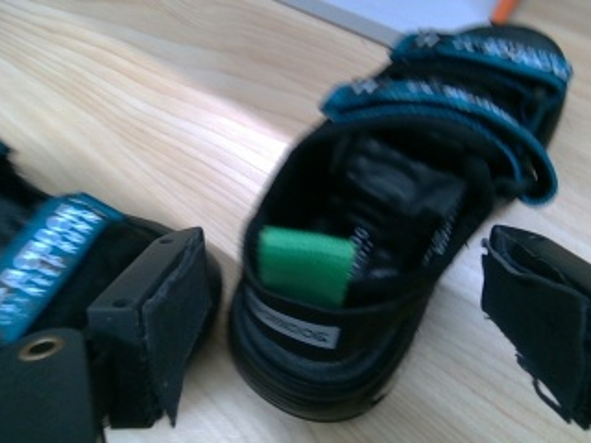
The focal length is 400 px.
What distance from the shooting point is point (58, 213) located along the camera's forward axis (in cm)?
13.3

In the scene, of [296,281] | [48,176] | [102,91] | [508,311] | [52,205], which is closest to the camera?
[508,311]

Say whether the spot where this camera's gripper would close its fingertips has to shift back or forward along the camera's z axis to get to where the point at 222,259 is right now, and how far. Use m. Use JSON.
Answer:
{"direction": "forward", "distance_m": 0.074}

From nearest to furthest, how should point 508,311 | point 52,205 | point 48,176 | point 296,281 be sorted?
point 508,311 → point 296,281 → point 52,205 → point 48,176

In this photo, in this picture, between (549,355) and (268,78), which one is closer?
(549,355)

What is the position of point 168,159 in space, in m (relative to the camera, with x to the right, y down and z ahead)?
(-0.066, -0.032, 0.213)

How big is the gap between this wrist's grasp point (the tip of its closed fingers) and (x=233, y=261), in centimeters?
8.5

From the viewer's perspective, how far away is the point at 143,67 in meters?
0.24

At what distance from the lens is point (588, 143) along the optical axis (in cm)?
19.1

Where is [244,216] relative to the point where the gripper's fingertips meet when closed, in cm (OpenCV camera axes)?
(-3.7, -0.9, 8.2)

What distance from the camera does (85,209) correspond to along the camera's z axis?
5.32 inches

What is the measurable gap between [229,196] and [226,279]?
0.04m

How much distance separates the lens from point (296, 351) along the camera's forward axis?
4.84 inches

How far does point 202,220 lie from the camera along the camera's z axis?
196 mm

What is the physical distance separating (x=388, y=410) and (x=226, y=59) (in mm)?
205

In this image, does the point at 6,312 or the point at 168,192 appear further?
the point at 168,192

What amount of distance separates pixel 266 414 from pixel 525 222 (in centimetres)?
13.9

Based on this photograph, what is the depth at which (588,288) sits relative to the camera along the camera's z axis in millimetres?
66

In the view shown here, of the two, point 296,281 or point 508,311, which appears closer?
point 508,311

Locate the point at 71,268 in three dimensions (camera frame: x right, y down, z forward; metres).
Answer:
(-0.071, 0.015, 0.129)

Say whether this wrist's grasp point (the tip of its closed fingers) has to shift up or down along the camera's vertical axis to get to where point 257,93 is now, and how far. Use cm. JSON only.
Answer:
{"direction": "up", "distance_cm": 7.8}

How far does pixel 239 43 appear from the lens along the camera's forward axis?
0.24 meters

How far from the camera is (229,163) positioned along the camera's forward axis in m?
0.21

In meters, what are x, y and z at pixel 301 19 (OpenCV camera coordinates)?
(0.004, -0.125, 0.248)

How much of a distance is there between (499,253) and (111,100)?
22.4cm

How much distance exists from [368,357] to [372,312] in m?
0.03

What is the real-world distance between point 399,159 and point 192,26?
0.19m
